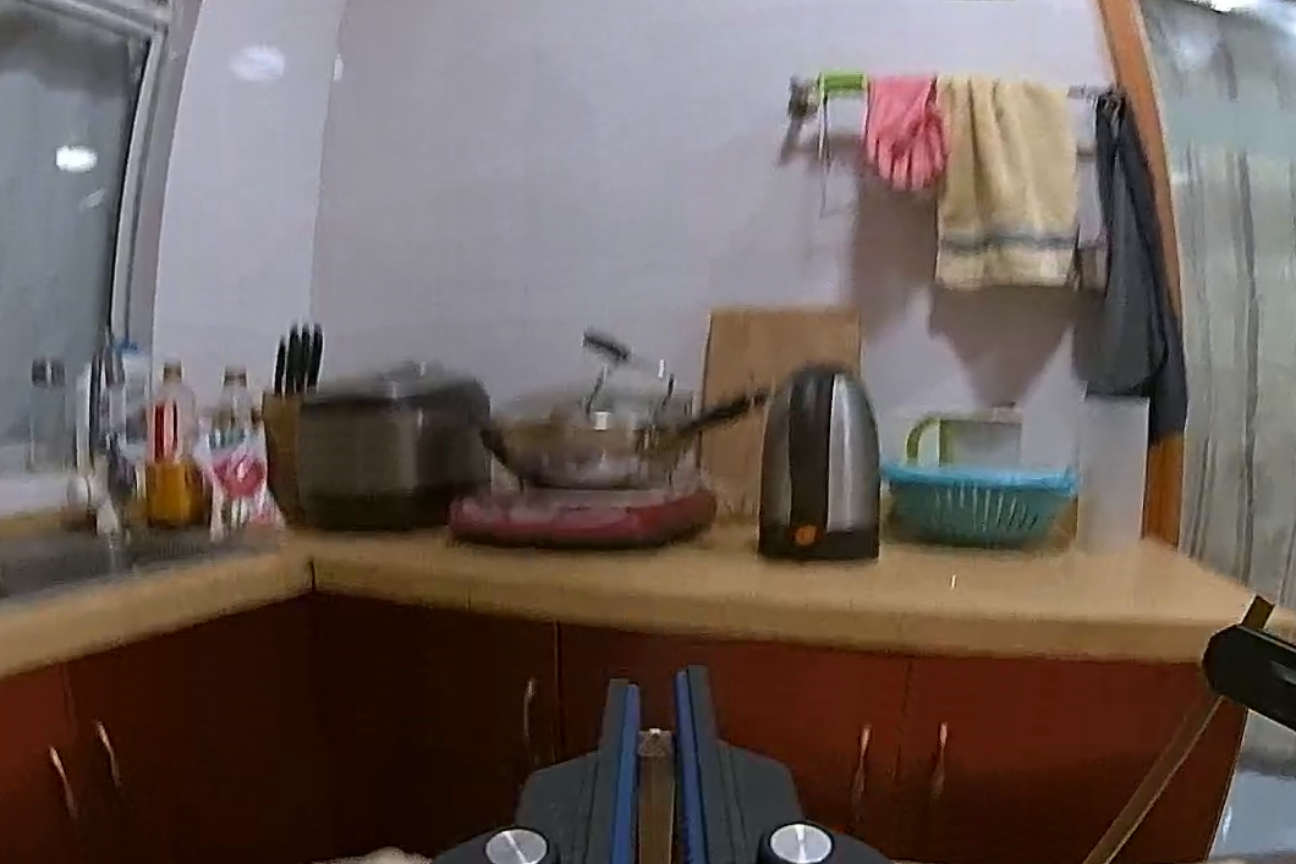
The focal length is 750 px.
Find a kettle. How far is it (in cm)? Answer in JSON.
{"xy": [822, 436], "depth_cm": 81.0}
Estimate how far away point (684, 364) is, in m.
1.285
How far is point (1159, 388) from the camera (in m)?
0.931
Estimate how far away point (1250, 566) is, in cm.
119.4
